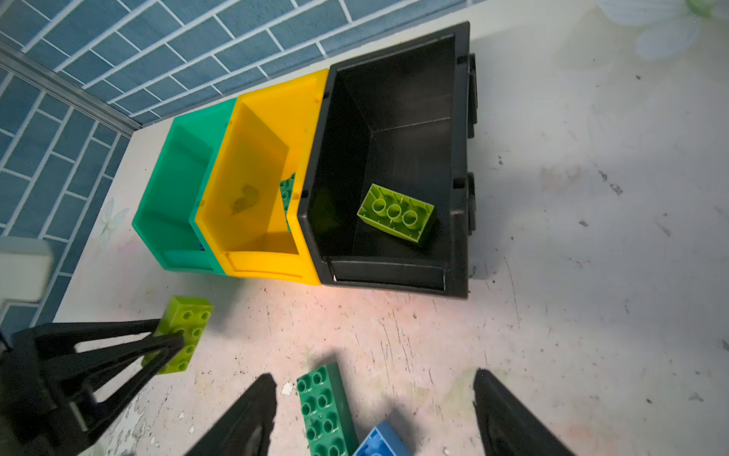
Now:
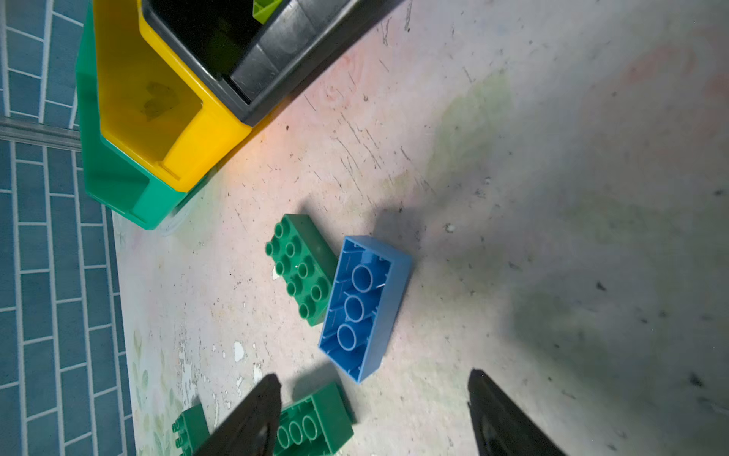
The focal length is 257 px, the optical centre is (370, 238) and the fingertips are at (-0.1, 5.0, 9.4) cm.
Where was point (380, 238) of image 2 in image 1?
[392, 424]
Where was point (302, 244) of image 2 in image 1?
[332, 399]
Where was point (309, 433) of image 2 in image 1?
out of view
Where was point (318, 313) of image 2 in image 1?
out of view
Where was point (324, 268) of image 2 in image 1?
[343, 428]
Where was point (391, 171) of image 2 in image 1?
[416, 380]
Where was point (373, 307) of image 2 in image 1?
out of view
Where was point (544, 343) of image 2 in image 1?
out of view
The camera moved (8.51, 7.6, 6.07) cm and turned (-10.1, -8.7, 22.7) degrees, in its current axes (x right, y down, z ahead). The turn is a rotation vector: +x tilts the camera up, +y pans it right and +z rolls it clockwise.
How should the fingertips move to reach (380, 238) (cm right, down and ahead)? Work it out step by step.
Match in image 1: (392, 424)
Lens distortion: small
Corrected for the turn = (392, 424) rotated by (10.1, 8.7, -22.7) degrees = (486, 341)
Shift in x = 486 - 380 = 106 px
Pixels from centre = 486 - 370 = 116 px
Depth = (focal length × move right - pixels from centre × move ahead) / shift = (257 × 8.51 - 116 × 6.07) / 106 = (2187.07 - 704.12) / 106 = 1482.95 / 106 = 14.0 cm
Right of the camera = (x - centre x) × depth / focal length = (380 - 370) × 14.0 / 257 = 0.5 cm
Down from the camera = (y - centre y) × depth / focal length = (238 - 238) × 14.0 / 257 = 0.0 cm
From the fingertips = (right, down, depth) - fingertips = (0.5, 0.0, 14.0) - (-0.1, 5.0, 9.4) = (0.6, -5.0, 4.6) cm
Would the fingertips close on that exact spot? no
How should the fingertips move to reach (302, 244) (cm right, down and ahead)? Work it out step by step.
Match in image 1: (332, 399)
Lens distortion: small
Corrected for the turn = (332, 399) rotated by (10.1, 8.7, -22.7) degrees = (423, 338)
Shift in x = 423 - 302 = 121 px
Pixels from centre = 423 - 370 = 53 px
Depth = (focal length × move right - pixels from centre × move ahead) / shift = (257 × 8.51 - 53 × 6.07) / 121 = (2187.07 - 321.71) / 121 = 1865.36 / 121 = 15.4 cm
Right of the camera = (x - centre x) × depth / focal length = (302 - 370) × 15.4 / 257 = -4.1 cm
Down from the camera = (y - centre y) × depth / focal length = (244 - 238) × 15.4 / 257 = 0.4 cm
From the fingertips = (right, down, depth) - fingertips = (-4.1, 0.4, 15.4) - (-0.1, 5.0, 9.4) = (-4.0, -4.6, 6.0) cm
Would the fingertips close on that exact spot? no
